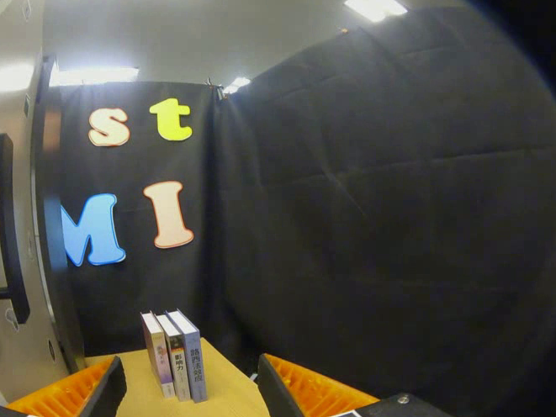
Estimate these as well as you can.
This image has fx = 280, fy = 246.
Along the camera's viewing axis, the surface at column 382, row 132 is 71 cm out.
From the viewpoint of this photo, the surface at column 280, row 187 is 96 cm away.
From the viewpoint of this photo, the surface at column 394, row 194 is 68 cm away.
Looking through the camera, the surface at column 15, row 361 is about 10 cm away.
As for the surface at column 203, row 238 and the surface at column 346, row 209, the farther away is the surface at column 203, row 238.
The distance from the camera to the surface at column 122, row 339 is 77 cm.
